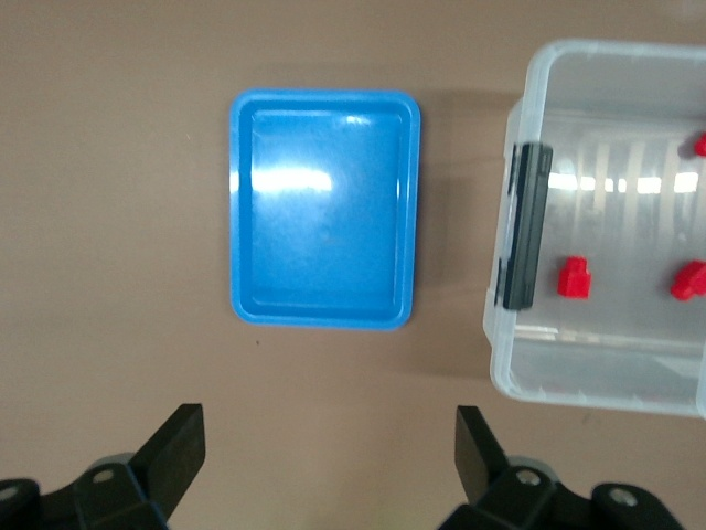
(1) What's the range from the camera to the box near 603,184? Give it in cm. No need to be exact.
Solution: Close to 61 cm.
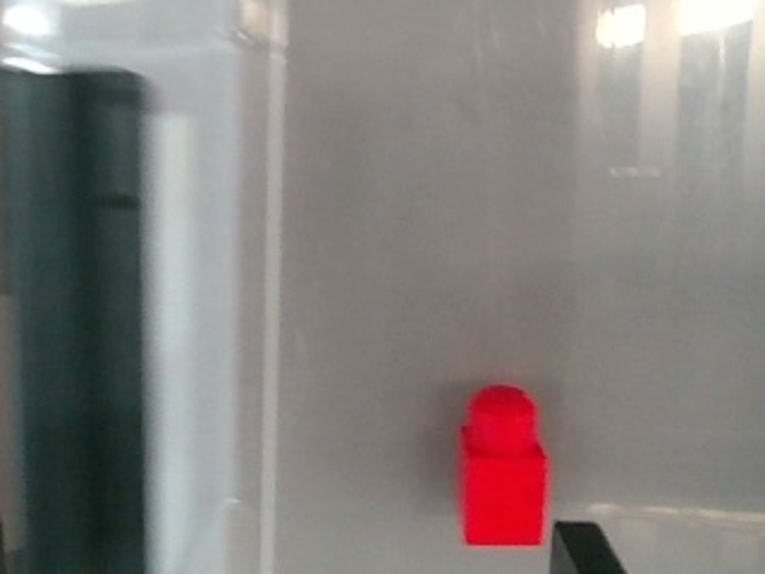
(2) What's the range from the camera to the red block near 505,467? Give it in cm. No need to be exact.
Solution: Close to 35 cm.
